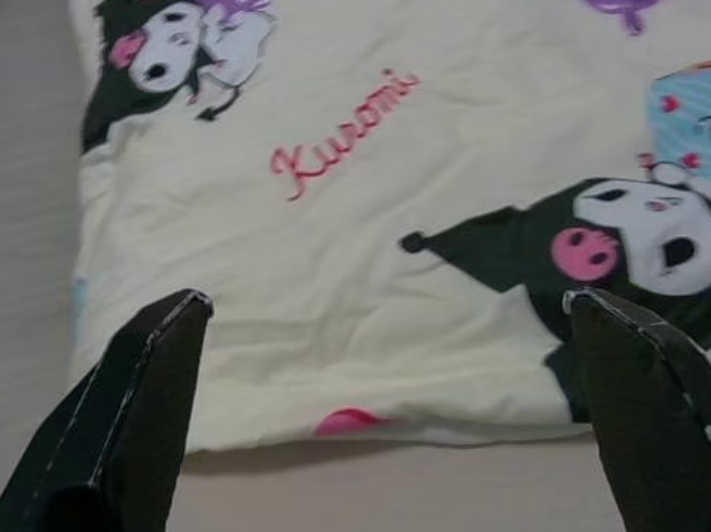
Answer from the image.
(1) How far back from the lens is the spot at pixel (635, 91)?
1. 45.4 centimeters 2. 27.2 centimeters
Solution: 1
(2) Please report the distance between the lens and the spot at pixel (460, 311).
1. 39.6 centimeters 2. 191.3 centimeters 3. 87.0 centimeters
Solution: 1
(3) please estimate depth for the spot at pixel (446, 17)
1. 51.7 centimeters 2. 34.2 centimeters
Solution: 1
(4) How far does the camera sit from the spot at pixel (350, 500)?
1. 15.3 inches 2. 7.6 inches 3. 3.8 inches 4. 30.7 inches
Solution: 1
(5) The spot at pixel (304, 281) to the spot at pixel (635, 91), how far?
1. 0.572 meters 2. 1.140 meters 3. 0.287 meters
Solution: 3
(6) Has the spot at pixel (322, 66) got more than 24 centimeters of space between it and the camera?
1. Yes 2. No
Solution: 1
